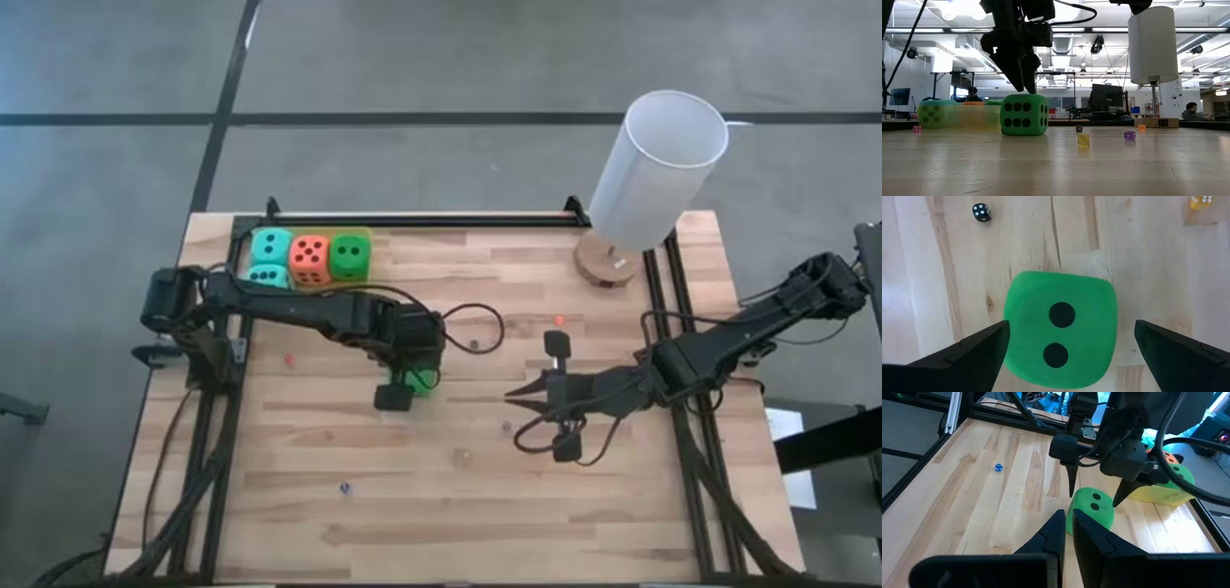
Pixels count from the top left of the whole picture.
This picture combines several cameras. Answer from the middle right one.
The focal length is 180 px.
I want to know how far the green die at pixel x=1061, y=330 is from the camera.
(1) 11.3 cm (2) 19.8 cm
Answer: (1)
What left-right shift would put the TCP in line with the green die at pixel x=1061, y=330?
Answer: 0.7 cm left
